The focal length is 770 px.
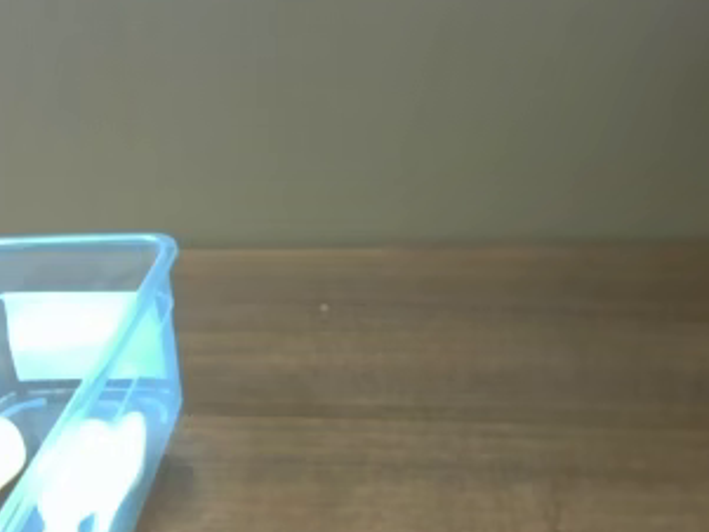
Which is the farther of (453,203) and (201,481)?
(453,203)

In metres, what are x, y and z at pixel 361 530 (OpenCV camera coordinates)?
(0.003, 0.121, 0.347)

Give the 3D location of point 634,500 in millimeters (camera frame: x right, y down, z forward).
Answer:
(133, 111, 355)

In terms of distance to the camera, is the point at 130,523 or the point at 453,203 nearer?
the point at 130,523

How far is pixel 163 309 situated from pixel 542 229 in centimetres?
34.8

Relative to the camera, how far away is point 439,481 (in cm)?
37.4

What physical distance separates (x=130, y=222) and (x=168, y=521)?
34.6 centimetres

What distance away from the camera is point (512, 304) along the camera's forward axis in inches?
21.00

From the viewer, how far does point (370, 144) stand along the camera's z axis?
1.984ft

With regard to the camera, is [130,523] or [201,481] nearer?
[130,523]

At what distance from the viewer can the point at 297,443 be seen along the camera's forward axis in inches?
15.99

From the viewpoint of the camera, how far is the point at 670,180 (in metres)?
0.600

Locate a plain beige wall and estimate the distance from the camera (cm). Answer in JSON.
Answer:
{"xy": [406, 43], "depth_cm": 56.7}

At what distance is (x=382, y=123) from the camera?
596 mm

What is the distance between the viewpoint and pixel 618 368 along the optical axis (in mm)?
454

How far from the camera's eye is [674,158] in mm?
591

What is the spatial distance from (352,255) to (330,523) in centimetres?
29.6

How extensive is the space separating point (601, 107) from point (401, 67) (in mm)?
155
